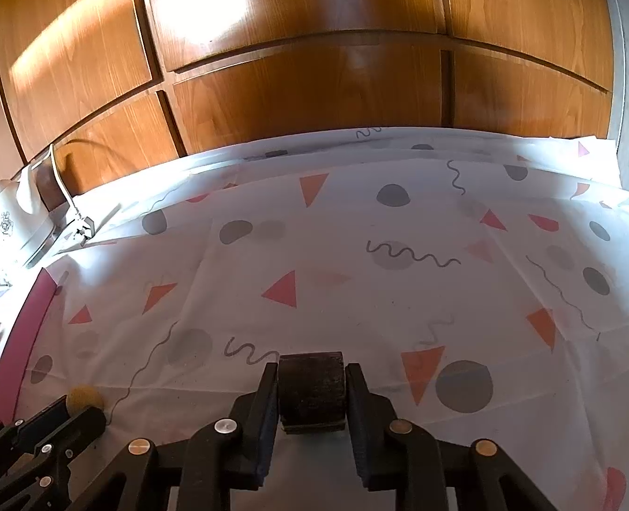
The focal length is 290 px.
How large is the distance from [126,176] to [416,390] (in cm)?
46.3

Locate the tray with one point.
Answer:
[18, 351]

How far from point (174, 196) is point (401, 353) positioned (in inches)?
12.29

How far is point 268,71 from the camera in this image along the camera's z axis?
0.321m

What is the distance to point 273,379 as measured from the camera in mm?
101

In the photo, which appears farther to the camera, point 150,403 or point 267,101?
point 267,101

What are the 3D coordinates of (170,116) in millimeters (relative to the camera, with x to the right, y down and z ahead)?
(-208, -213, 353)

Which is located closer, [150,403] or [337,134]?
[150,403]

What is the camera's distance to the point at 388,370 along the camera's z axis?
0.130 m

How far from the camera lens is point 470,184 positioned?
240 millimetres

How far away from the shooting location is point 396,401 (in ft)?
0.383

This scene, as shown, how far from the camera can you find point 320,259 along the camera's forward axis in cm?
20.2

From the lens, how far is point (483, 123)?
342mm

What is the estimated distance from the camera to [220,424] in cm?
7.0

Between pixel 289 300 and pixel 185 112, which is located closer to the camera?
pixel 289 300

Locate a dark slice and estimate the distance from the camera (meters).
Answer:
(311, 391), 0.099 meters

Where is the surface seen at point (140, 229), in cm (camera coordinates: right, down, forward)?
(-18.3, -3.3, 26.5)

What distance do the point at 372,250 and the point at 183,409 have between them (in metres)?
0.159

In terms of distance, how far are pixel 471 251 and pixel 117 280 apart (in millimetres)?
296
